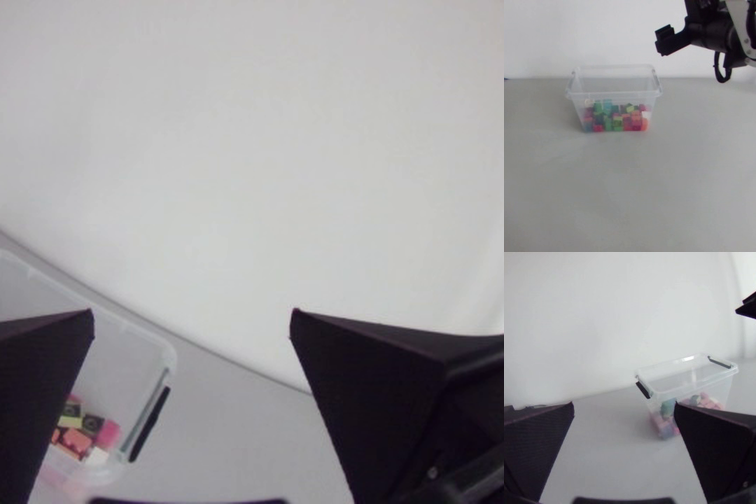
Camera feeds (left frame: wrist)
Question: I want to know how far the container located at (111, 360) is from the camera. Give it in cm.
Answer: Approximately 34.1 cm

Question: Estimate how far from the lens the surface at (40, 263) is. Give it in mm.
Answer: Approximately 612 mm

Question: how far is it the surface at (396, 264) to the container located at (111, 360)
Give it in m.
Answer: Approximately 0.482 m

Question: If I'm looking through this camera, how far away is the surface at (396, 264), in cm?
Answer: Approximately 53.6 cm

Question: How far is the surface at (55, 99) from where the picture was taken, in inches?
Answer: Approximately 20.2 in

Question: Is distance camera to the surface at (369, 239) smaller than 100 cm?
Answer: Yep

